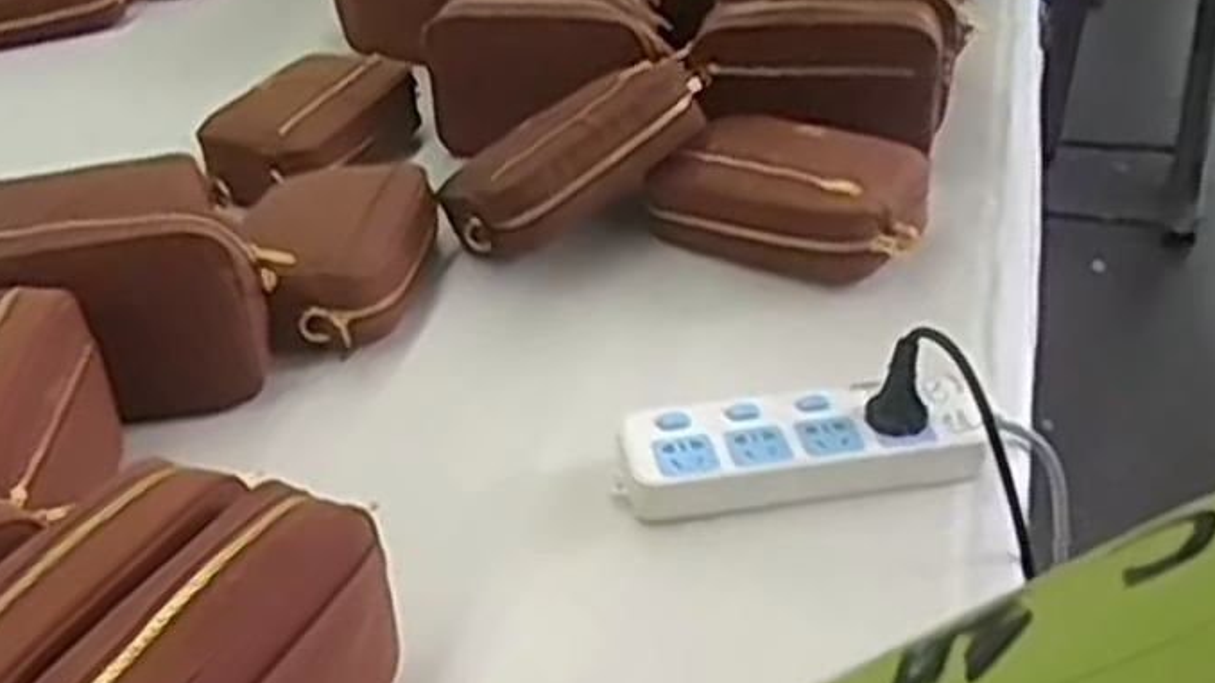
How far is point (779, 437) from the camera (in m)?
0.732
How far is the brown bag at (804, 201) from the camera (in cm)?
94.7
